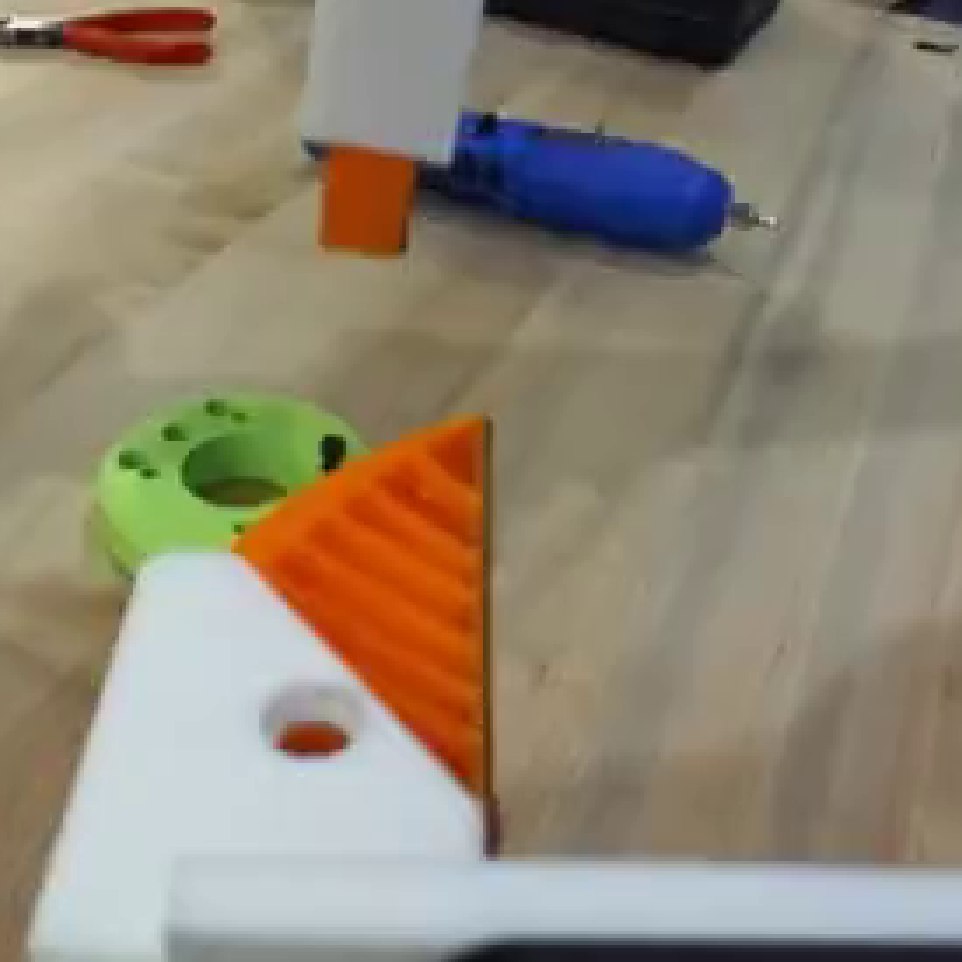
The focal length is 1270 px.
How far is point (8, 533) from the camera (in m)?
0.404
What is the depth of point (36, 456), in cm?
43.6
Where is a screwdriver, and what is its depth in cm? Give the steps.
Pixel: (571, 176)
Endpoints: (571, 232), (594, 133)
Size in pixels = √((594 − 571)² + (232 − 133)²) = 102 px
Physical size ≈ 4.6 cm
Depth = focal length × physical size / size in pixels = 1270 × 4.6 / 102 = 57.3 cm
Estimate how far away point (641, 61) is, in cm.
79.3
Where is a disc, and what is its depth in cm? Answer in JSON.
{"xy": [222, 481], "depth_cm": 42.6}
